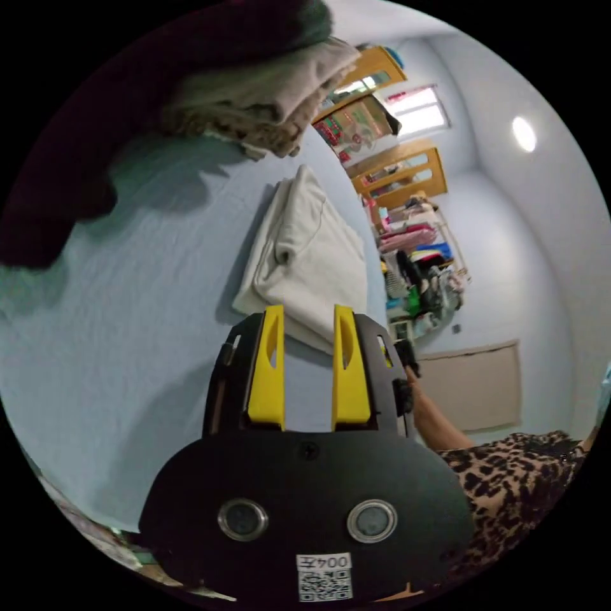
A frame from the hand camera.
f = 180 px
### What distance is the point at [446, 375] from the camera at? In m, please. Leave out the unit.
1.83

### farther from camera: the point at [430, 264] than the point at [258, 252]? Return a boolean.
True

### the depth at the point at [386, 184]? In m, please. Leave out the unit.
2.54

### I'd like to know the distance between the point at [314, 154] and the point at [258, 252]. In m, please. Leave out the unit.
0.56

### Checking: how far is the point at [435, 385] from my camera right now? In m, please. Leave out the unit.
1.88

### How far does the point at [342, 319] lie from the point of view of this shot? In m, please. Leave out the unit.
0.11

